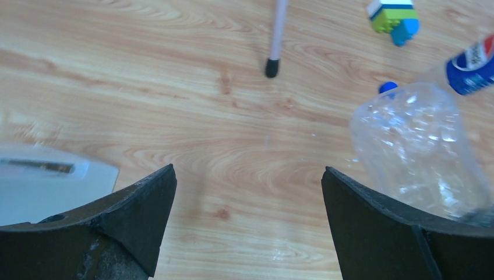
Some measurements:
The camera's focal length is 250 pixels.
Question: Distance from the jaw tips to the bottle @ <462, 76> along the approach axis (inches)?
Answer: 7.6

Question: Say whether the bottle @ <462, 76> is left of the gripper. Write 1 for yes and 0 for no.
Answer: 0

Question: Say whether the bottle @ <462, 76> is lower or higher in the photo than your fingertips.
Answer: higher

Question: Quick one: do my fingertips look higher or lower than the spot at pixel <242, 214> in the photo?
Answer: higher

